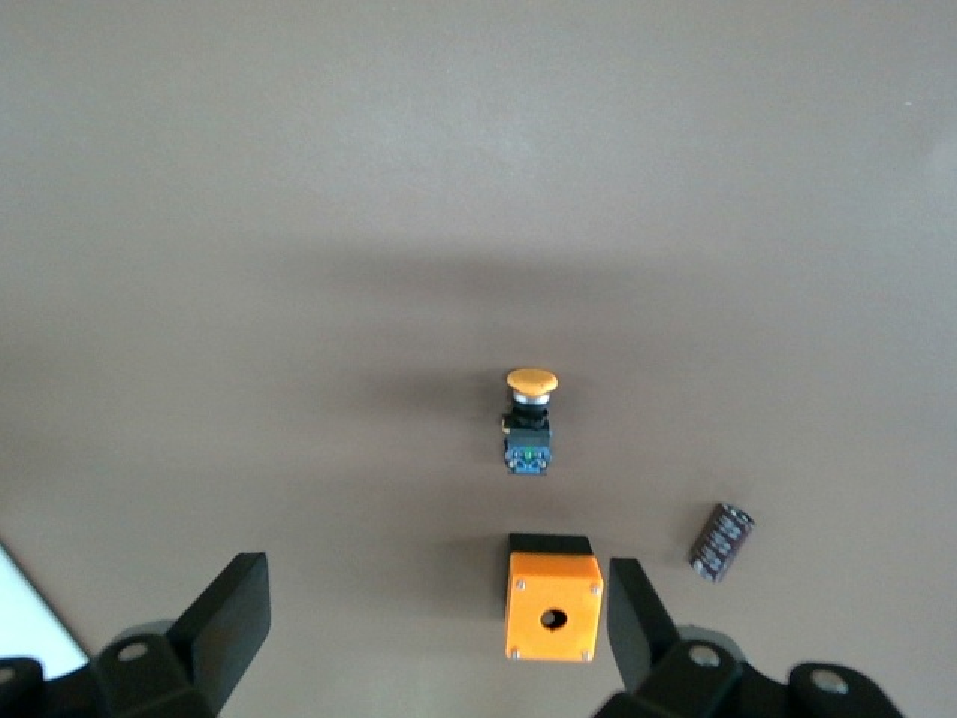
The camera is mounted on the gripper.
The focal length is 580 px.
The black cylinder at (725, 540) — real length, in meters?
roughly 0.064 m

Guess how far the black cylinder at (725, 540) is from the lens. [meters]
roughly 0.484 m

